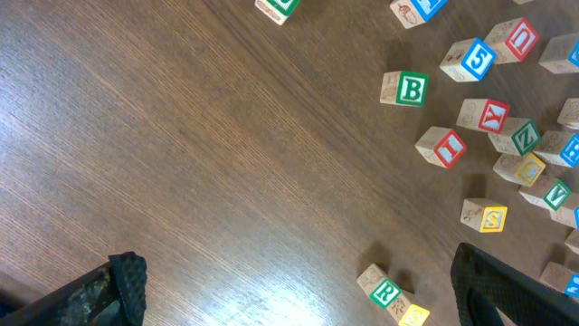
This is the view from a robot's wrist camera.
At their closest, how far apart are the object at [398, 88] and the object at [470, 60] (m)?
0.034 meters
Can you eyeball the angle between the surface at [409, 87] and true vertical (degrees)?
89°
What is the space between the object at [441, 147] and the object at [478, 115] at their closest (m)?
0.019 meters
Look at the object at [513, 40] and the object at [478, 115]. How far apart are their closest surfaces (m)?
0.040 meters
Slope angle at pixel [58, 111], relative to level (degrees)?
0°
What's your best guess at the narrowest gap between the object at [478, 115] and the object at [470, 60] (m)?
0.021 meters
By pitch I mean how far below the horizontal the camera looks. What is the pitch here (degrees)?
73°
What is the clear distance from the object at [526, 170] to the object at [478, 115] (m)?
0.051 meters
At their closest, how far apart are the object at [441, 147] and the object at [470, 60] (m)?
0.049 meters
